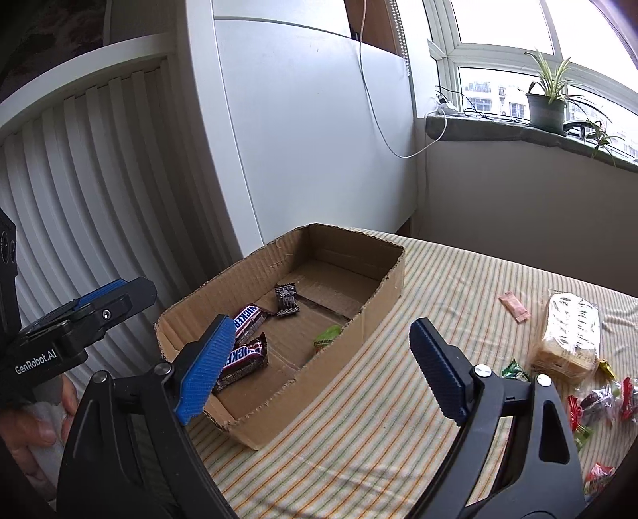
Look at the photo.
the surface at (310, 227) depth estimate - 363 millimetres.
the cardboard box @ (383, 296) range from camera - 234 millimetres.
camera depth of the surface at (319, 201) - 411 millimetres.
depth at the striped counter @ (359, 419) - 171 millimetres.
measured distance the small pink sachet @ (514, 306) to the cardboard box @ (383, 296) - 175 millimetres.
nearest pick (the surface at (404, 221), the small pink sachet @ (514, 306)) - The small pink sachet @ (514, 306).
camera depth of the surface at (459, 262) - 323 millimetres.
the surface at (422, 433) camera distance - 146 millimetres.
